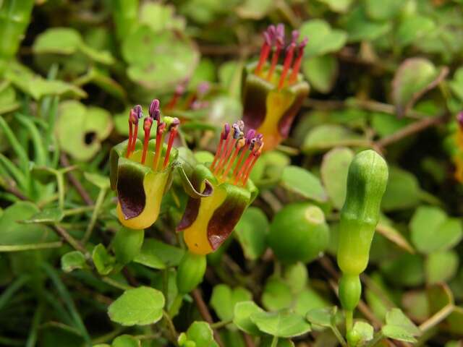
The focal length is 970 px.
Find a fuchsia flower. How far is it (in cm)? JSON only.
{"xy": [221, 190], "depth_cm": 14.0}
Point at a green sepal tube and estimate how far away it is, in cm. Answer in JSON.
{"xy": [359, 223], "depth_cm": 14.2}
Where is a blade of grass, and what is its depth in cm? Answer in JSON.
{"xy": [66, 301], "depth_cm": 16.3}
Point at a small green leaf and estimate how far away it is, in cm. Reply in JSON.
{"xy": [158, 58], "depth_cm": 19.1}
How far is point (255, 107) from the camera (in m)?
0.166
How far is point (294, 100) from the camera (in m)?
0.167
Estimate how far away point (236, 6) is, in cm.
21.0
